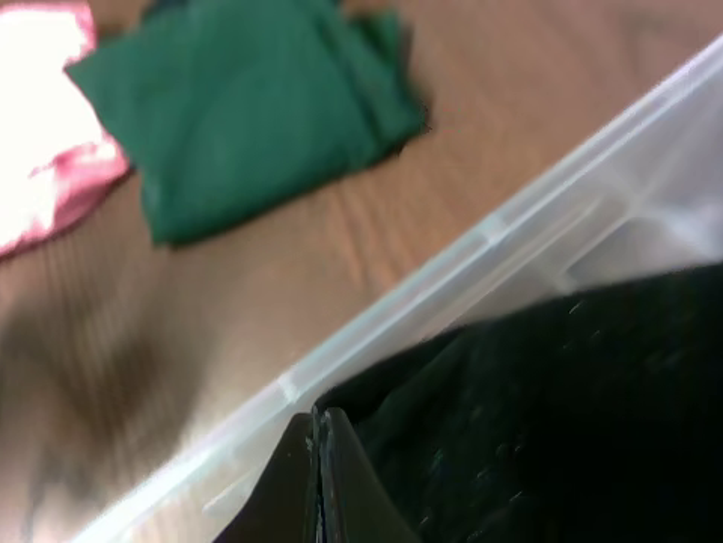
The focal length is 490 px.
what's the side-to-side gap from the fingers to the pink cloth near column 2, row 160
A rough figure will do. 0.20 metres left
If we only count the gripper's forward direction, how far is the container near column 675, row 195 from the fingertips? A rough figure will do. about 0.20 metres
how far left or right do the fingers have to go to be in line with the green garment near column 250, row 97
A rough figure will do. 0.04 metres left
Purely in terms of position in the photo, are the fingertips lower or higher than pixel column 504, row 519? higher
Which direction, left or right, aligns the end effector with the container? right
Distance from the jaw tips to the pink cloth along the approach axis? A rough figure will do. about 0.24 metres
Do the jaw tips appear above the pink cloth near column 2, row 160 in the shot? no
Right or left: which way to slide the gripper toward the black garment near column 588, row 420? right
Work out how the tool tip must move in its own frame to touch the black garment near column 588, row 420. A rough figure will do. 0.11 metres right, then 0.07 metres down, then 0.09 metres forward
